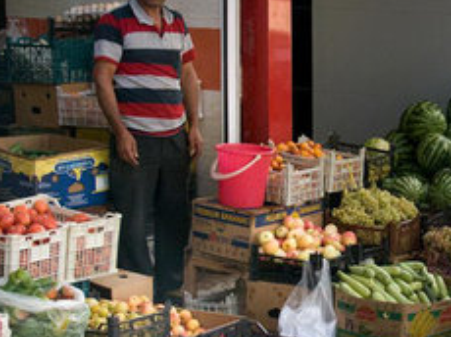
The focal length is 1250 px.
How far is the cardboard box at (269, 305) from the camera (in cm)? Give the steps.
Endpoints: (244, 285), (294, 285)
Actual span ≈ 28.8 cm
Span in the image = 294 - 244 = 50 px
Distance from the camera = focal length × actual span / span in the image = 1250 × 28.8 / 50 = 720.0 cm
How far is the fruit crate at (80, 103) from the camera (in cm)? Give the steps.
Endpoints: (58, 114), (103, 114)
Actual span ≈ 28.6 cm
Span in the image = 103 - 58 = 45 px
Distance from the camera = focal length × actual span / span in the image = 1250 × 28.6 / 45 = 794.4 cm
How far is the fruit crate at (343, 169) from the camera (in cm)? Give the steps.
Endpoints: (341, 145), (341, 192)
Actual span ≈ 30.4 cm
Span in the image = 192 - 145 = 47 px
Distance from the camera = focal length × actual span / span in the image = 1250 × 30.4 / 47 = 808.5 cm
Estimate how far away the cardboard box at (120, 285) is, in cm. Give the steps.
Endpoints: (89, 285), (152, 285)
Actual span ≈ 32.5 cm
Span in the image = 152 - 89 = 63 px
Distance from the camera = focal length × actual span / span in the image = 1250 × 32.5 / 63 = 644.8 cm
